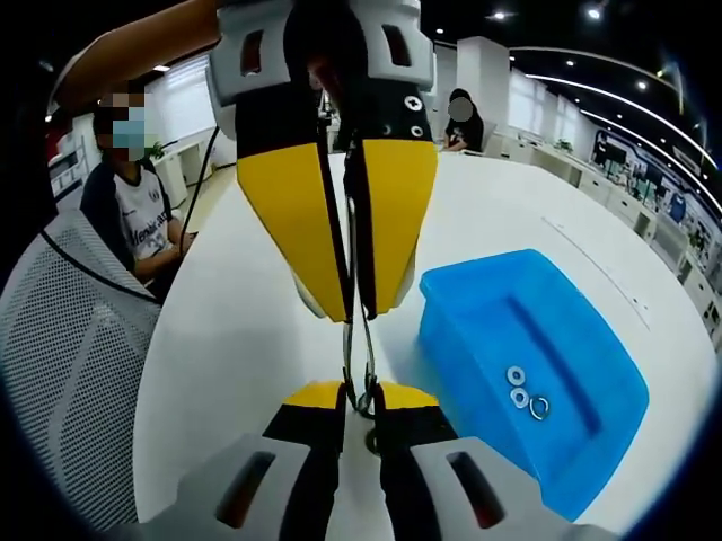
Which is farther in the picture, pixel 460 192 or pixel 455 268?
pixel 460 192

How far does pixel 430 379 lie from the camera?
14.1 centimetres

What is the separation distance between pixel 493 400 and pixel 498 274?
10.6 centimetres

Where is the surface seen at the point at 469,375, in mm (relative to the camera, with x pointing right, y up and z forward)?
(53, -50, 103)

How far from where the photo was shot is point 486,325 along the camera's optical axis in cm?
16.9

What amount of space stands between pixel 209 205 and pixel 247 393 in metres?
2.930

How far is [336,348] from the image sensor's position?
0.159m

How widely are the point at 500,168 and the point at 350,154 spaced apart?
741 mm

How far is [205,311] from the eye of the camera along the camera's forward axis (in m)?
0.180

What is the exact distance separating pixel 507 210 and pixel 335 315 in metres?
0.401

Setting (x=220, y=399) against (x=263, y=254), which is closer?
(x=220, y=399)

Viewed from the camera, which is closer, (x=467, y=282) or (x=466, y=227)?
(x=467, y=282)

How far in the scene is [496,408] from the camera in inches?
3.23

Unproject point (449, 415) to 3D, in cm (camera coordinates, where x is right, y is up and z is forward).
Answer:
(5.2, -8.4, 12.0)

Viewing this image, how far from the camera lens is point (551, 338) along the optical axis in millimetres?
147

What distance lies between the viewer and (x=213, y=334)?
6.39 inches

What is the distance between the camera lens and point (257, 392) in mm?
130
